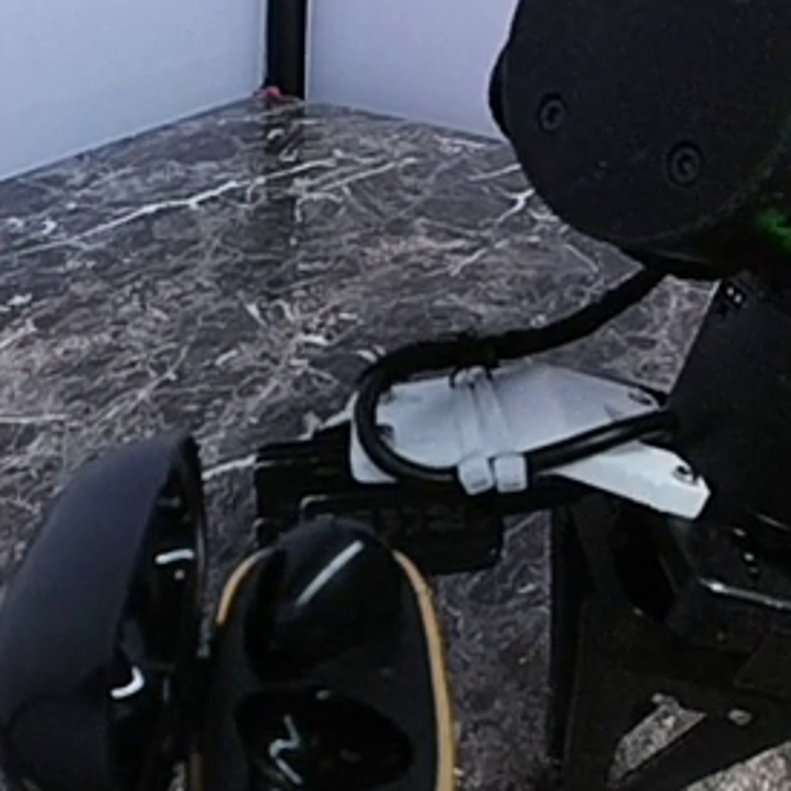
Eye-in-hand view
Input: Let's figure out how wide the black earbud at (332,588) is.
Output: 1.6 cm
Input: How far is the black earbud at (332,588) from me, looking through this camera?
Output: 9.3 cm
